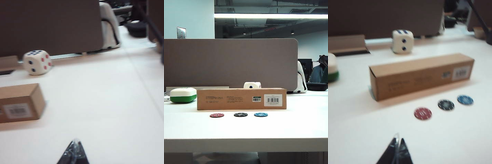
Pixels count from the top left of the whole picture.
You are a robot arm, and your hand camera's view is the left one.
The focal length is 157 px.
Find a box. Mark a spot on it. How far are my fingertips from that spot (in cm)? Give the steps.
Where the fingertips would meet: pixel (75, 141), depth ~ 9.6 cm
Box: pixel (10, 103), depth ~ 36.2 cm
Forward = object depth - fingertip depth = 36.2 - 9.6 = 26.6 cm
Right of the fingertips ~ -17.3 cm
Down from the fingertips ~ 1.6 cm
Straight-line distance = sqrt(forward**2 + right**2 + down**2) = sqrt(26.6**2 + (-17.3)**2 + 1.6**2) = 31.8 cm
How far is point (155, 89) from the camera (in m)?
0.421
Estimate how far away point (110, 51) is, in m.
0.768
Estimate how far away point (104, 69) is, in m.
0.593
